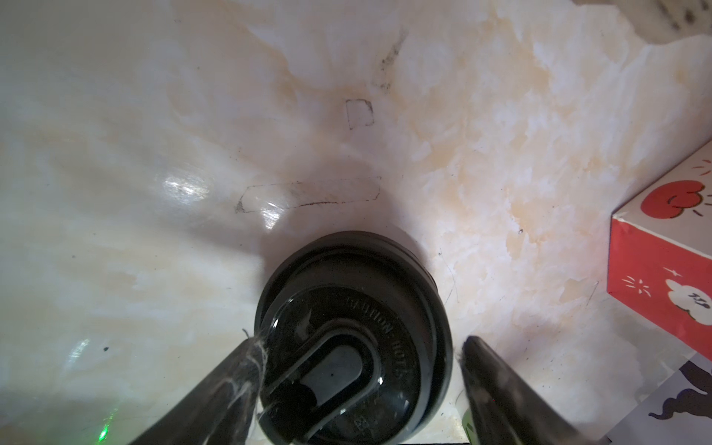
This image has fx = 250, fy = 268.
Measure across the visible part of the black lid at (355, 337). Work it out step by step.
Physical size ≈ 8.0 cm
Edges: (264, 342), (449, 333)
Size in pixels = √((449 - 264)² + (342 - 333)²) = 185 px
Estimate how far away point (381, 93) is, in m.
0.111
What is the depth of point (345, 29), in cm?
9.7
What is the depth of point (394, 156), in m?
0.125
